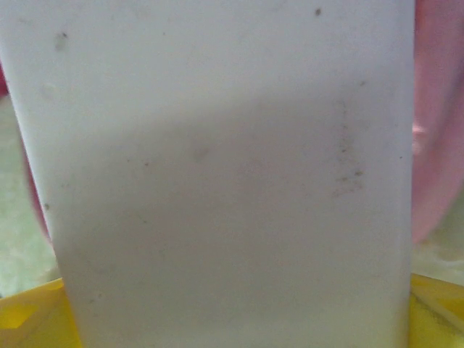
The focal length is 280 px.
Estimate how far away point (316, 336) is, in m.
0.07
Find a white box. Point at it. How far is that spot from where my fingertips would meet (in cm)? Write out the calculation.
Where the fingertips would meet: pixel (239, 285), depth: about 9.3 cm
White box: pixel (232, 174), depth: about 6.2 cm
Forward = object depth - fingertip depth = 6.2 - 9.3 = -3.1 cm
Right of the fingertips: about -0.2 cm
Down from the fingertips: about -3.6 cm
Total distance = sqrt(forward^2 + right^2 + down^2) = sqrt((-3.1)^2 + (-0.2)^2 + (-3.6)^2) = 4.8 cm
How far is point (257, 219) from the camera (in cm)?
6.4
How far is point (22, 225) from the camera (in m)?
0.45
